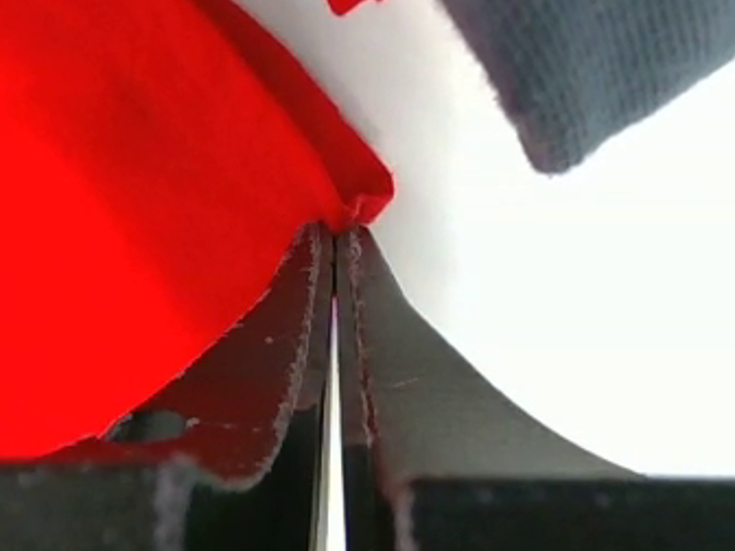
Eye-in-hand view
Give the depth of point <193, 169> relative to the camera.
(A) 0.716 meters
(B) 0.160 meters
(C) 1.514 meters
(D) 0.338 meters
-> (B) 0.160 meters
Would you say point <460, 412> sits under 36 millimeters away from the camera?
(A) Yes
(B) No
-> (B) No
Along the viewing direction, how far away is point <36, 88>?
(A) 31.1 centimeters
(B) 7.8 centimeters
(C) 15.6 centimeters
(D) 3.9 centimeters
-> (C) 15.6 centimeters
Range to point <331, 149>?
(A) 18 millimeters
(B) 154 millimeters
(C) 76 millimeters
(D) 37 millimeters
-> (B) 154 millimeters
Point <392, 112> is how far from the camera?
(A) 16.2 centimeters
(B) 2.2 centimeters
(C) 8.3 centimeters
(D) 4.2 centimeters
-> (A) 16.2 centimeters
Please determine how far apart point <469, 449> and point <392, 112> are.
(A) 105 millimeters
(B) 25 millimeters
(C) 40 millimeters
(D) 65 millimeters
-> (A) 105 millimeters
